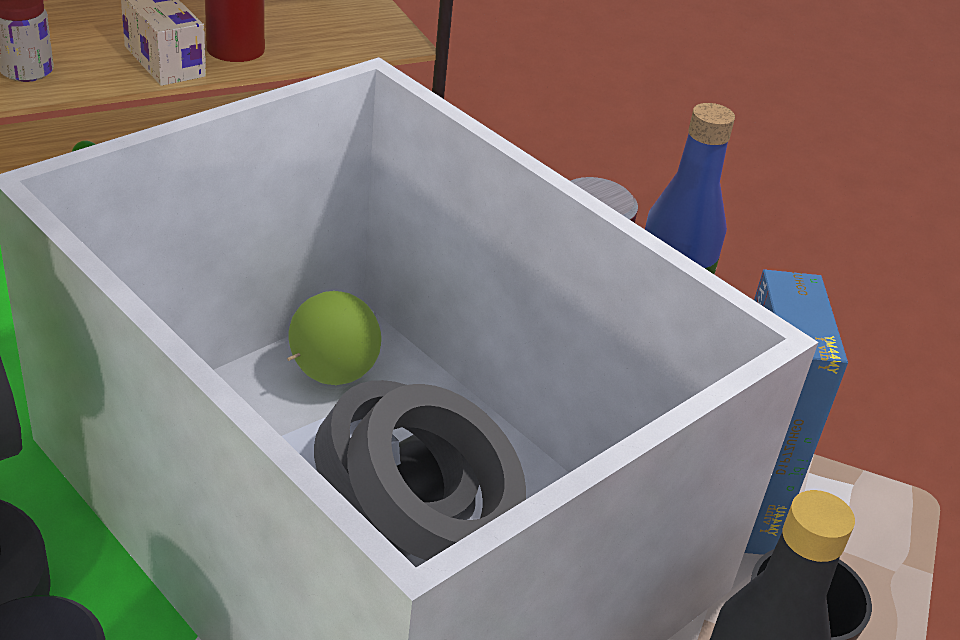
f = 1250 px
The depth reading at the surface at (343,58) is 1.7 meters.
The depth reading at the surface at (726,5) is 3.4 meters.
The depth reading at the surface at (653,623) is 0.8 meters.
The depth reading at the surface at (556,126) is 2.8 meters.
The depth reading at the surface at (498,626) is 0.6 meters.
